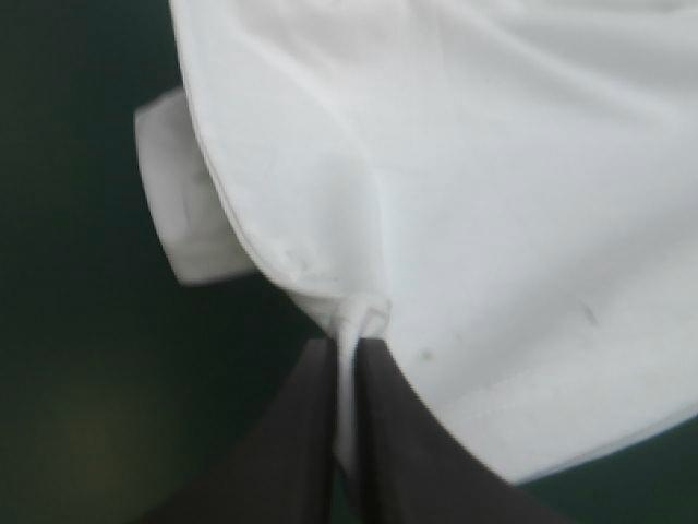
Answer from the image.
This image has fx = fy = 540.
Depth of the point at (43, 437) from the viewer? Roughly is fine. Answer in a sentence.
The distance between the camera and the point at (43, 437) comes out to 27 cm.
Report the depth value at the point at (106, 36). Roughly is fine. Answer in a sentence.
From where the picture was taken, the point at (106, 36) is about 30 cm away.
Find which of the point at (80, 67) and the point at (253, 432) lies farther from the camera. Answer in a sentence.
Between the point at (80, 67) and the point at (253, 432), the greater distance from the camera belongs to the point at (80, 67).
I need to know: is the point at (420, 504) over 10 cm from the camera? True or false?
False
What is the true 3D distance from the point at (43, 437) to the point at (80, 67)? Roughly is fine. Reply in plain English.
Straight-line distance, the point at (43, 437) to the point at (80, 67): 19 cm.
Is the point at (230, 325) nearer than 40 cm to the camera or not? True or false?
True
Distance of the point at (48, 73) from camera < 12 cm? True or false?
False
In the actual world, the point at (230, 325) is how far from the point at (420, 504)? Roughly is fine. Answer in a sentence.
From the point at (230, 325) to the point at (420, 504) it is 23 cm.
